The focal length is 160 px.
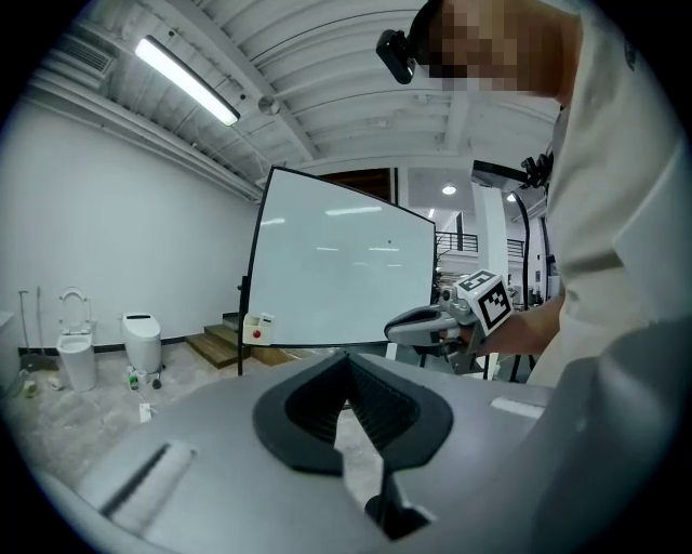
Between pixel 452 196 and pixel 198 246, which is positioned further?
pixel 452 196

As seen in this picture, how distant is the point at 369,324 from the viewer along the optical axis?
0.92m

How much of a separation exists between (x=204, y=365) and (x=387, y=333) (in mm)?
2301

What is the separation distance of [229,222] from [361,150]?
2.45m

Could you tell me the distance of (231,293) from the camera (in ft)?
8.51

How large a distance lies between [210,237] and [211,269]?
52.7cm

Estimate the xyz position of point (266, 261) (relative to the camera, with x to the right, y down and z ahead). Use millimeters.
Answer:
(-360, -62, 704)

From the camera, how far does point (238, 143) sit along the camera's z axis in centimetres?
162.6

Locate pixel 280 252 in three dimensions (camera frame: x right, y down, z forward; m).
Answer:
(-0.302, -0.104, 0.730)

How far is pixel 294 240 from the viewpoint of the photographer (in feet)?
2.48

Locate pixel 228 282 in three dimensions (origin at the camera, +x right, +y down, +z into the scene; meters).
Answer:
(-2.063, 0.143, 2.535)

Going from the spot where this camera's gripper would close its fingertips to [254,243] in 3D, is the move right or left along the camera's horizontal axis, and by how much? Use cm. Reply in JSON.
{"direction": "left", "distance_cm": 42.1}

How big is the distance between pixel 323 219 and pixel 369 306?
54.5 centimetres

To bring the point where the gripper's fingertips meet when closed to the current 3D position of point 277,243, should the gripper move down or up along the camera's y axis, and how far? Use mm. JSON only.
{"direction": "up", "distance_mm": 198}

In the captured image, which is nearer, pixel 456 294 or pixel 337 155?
pixel 456 294

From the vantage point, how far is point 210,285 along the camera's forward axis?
7.247ft

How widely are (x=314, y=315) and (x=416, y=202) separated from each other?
14.566ft

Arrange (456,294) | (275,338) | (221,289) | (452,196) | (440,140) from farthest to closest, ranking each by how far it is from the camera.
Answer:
(452,196)
(221,289)
(440,140)
(275,338)
(456,294)

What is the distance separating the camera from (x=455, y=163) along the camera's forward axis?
1.45 metres

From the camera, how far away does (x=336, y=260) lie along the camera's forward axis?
84.2 centimetres

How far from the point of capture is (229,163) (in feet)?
6.43

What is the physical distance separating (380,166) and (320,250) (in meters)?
1.65

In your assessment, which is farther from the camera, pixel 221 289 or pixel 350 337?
pixel 221 289

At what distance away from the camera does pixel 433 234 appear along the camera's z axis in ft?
3.77

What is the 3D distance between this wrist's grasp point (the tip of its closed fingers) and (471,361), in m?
0.23

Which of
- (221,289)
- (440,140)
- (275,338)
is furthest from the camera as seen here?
(221,289)

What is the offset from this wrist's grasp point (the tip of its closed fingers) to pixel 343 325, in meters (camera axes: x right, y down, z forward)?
(-0.018, 0.219, 0.749)
